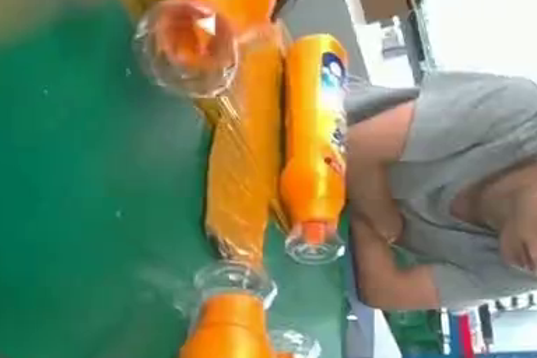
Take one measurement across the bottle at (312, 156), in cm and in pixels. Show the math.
Actual span ≈ 27.3 cm
Edge pixels: (311, 263), (315, 35)
Apparent span = sqrt((315 - 311)^2 + (263 - 35)^2) = 228 px
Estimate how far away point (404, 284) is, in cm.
101.4
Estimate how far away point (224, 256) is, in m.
0.520
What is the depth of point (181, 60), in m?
0.434
